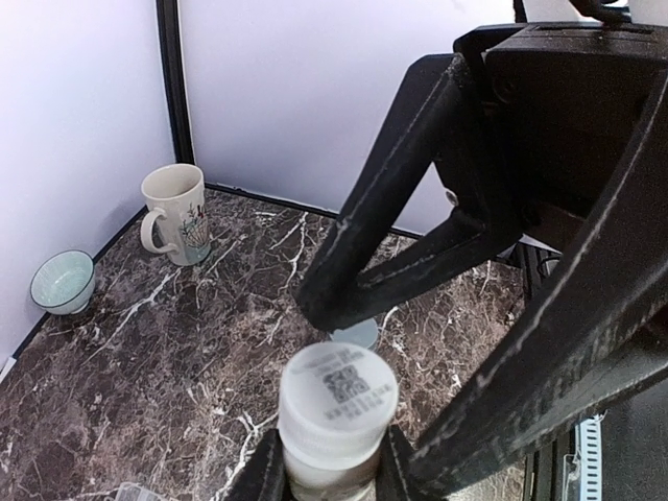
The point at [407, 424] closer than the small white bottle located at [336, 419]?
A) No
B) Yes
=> A)
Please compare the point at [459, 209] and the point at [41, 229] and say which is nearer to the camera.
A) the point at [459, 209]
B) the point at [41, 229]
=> A)
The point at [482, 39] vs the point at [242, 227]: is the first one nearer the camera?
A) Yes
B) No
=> A)
